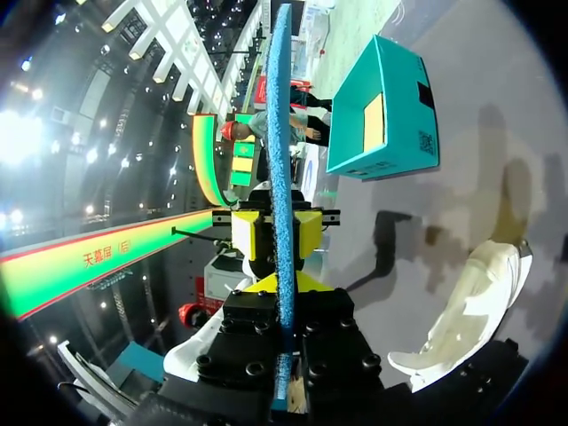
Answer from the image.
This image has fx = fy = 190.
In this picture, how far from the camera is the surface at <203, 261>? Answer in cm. Around 720.6 centimetres.
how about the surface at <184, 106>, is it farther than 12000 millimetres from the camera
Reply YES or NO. NO
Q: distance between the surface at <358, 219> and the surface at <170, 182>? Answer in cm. About 705.4 centimetres, straight-line.
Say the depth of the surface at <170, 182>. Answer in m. Roughly 5.939 metres from the viewpoint.
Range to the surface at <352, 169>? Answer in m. The camera is 0.499 metres from the surface at <352, 169>.
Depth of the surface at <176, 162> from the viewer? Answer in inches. The camera is 235.5 inches from the surface at <176, 162>.
